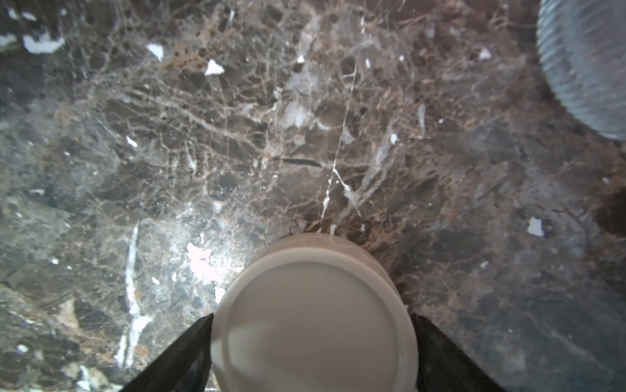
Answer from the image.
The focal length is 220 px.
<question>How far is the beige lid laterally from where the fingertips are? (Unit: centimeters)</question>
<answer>Right: 0.1 cm</answer>
